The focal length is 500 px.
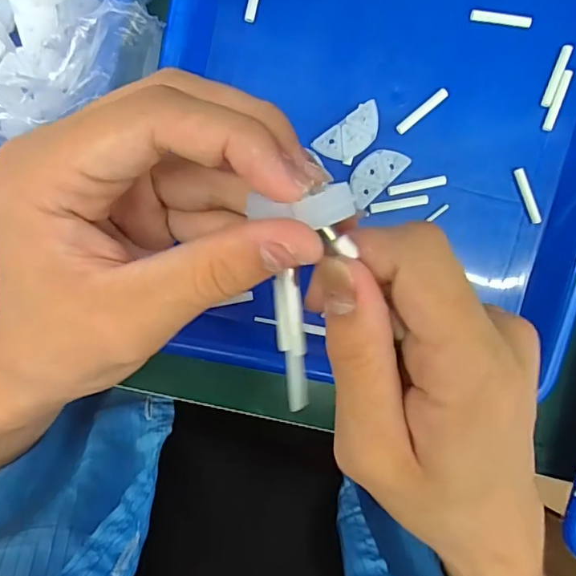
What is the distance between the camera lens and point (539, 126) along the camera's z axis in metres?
0.288

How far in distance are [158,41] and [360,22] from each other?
0.111 m

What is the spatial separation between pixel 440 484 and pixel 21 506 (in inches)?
7.25

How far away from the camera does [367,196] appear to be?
284 millimetres

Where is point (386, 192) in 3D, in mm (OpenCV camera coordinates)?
(56, -54, 287)

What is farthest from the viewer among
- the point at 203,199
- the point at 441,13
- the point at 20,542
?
the point at 441,13

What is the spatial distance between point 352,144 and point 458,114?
6.5 cm

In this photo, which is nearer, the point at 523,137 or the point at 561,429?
the point at 523,137

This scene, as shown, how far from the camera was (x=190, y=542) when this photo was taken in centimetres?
22.2

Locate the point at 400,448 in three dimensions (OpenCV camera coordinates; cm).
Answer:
(3.5, 4.9, 15.4)

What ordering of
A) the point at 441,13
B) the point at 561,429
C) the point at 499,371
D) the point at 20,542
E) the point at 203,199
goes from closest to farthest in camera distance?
the point at 499,371 → the point at 203,199 → the point at 20,542 → the point at 441,13 → the point at 561,429

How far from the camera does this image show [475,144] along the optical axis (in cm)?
28.7

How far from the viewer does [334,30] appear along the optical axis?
277mm

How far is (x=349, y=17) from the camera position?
0.906 feet

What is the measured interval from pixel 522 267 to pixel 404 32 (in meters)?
0.152

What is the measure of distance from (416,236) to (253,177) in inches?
1.95

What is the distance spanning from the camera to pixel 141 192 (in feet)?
0.565

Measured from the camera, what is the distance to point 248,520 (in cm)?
24.7

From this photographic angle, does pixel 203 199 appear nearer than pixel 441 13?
Yes

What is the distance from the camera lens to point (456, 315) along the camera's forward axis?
0.458 feet

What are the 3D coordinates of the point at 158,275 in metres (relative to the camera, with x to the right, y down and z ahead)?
(-0.036, -0.003, 0.141)

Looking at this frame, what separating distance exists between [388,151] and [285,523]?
20.4 centimetres

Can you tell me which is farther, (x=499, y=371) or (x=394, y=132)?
(x=394, y=132)
